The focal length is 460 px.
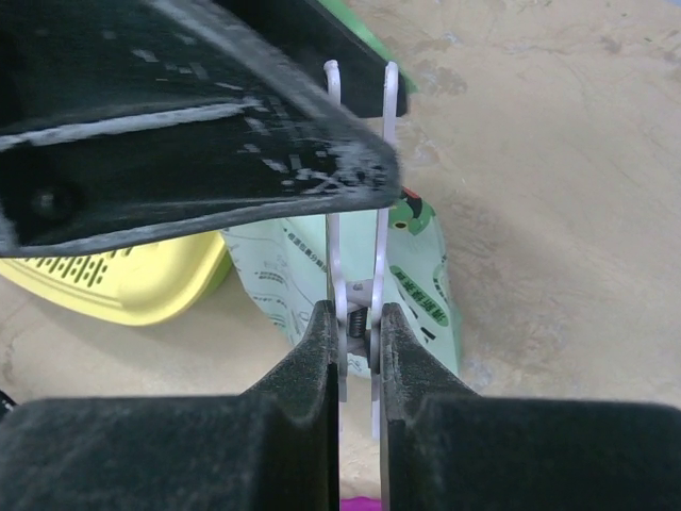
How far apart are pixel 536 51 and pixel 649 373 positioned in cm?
32.7

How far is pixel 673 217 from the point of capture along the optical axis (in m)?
0.41

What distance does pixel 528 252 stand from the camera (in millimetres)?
422

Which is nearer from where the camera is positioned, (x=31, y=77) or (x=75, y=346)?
(x=31, y=77)

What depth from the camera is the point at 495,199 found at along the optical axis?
0.44m

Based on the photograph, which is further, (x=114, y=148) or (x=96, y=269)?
(x=96, y=269)

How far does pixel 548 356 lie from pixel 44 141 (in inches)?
16.07

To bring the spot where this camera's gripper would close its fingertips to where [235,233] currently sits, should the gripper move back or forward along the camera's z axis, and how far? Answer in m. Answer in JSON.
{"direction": "forward", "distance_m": 0.176}

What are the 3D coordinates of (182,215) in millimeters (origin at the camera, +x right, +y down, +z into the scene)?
(-33, -8, 99)

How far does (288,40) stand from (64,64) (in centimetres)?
8.4

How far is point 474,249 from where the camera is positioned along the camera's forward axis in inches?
16.99

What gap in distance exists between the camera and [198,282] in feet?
1.24

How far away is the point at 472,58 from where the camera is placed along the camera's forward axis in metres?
0.47

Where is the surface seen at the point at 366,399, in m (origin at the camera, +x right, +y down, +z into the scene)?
(0.006, 0.033, 0.106)

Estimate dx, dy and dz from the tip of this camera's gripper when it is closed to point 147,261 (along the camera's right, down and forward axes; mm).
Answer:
(-161, -13, 230)

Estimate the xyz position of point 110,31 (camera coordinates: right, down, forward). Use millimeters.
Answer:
(-41, -40, 84)

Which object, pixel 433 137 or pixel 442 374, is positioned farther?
pixel 433 137

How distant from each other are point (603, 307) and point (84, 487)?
1.474ft

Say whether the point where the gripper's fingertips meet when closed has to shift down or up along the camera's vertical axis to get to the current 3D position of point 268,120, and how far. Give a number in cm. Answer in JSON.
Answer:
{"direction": "up", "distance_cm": 4.3}

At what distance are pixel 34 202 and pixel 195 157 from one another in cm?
3.3

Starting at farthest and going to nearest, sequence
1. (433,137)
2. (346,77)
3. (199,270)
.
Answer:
(433,137) > (199,270) > (346,77)

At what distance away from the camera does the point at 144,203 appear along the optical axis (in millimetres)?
100

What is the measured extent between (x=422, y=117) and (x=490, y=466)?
46.9 centimetres

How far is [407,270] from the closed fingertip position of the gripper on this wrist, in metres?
0.17

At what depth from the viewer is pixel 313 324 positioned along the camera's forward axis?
0.392ft

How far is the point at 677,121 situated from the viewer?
422 mm

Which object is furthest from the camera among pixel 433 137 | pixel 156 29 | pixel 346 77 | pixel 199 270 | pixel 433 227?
pixel 433 137
